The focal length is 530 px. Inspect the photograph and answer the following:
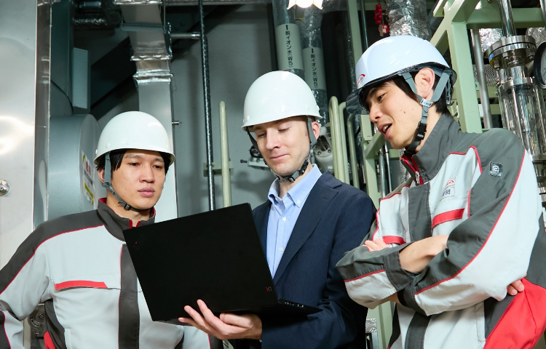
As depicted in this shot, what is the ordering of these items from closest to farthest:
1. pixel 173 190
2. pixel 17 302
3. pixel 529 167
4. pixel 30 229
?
pixel 529 167
pixel 17 302
pixel 30 229
pixel 173 190

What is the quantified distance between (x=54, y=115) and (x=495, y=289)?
2.80m

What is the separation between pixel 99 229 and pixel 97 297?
9.7 inches

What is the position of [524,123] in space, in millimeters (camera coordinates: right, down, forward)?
(844, -170, 1787)

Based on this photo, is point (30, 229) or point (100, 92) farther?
point (100, 92)

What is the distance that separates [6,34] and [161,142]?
3.01 ft

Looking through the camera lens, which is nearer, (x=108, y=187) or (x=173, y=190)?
(x=108, y=187)

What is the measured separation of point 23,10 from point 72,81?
64.5 inches

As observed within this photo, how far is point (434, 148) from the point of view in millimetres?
1386

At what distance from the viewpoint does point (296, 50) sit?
4062mm

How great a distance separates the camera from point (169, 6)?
461 cm

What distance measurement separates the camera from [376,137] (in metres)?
3.29

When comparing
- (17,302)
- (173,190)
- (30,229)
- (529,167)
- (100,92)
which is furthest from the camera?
(100,92)

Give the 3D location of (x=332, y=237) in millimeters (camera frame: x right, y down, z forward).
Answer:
(175, 185, 1567)

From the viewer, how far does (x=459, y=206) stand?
1232mm

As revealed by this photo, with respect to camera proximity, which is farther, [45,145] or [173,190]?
[173,190]

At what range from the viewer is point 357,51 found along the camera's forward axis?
3734mm

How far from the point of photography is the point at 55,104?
336cm

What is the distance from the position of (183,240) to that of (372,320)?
165cm

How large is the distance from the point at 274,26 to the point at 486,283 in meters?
3.85

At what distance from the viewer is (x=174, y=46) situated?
4.59 meters

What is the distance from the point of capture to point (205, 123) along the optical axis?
159 inches

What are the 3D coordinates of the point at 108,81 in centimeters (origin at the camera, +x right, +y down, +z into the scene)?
(-137, -77, 442)
